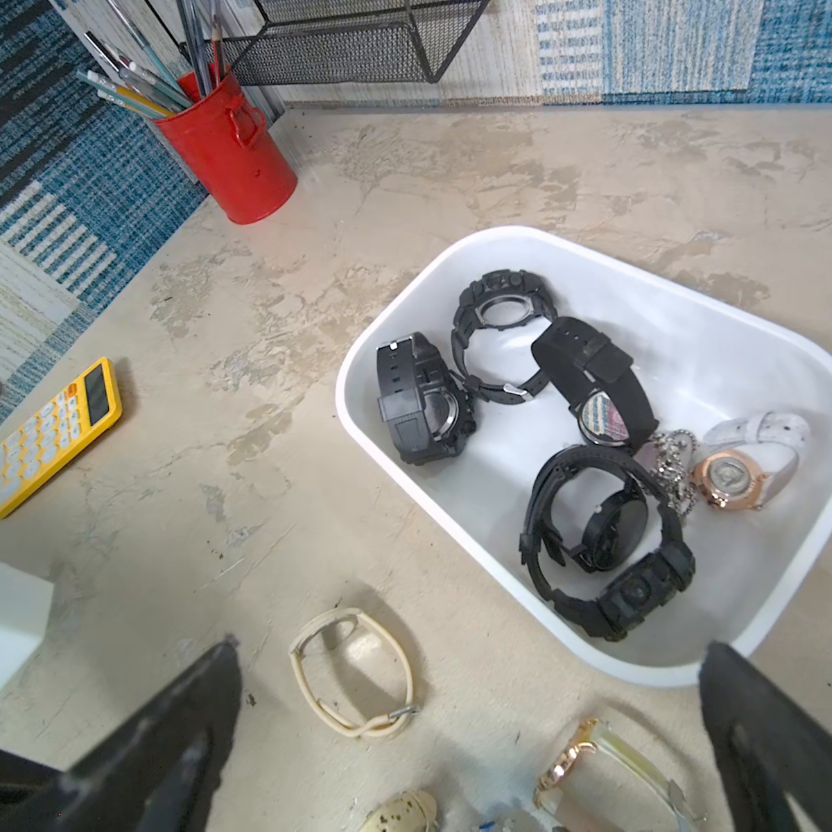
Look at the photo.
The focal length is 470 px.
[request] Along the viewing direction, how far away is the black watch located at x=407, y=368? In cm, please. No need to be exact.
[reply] Depth: 26 centimeters.
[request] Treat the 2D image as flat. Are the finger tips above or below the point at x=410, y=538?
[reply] In the 2D image, the finger tips are below the point at x=410, y=538.
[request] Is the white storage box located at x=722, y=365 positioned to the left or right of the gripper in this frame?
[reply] Right, I think.
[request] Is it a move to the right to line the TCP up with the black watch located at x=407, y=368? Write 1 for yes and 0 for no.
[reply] 0
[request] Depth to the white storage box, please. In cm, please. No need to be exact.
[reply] That's 25 centimeters.
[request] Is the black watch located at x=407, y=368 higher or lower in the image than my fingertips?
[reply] The black watch located at x=407, y=368 is higher in the image.
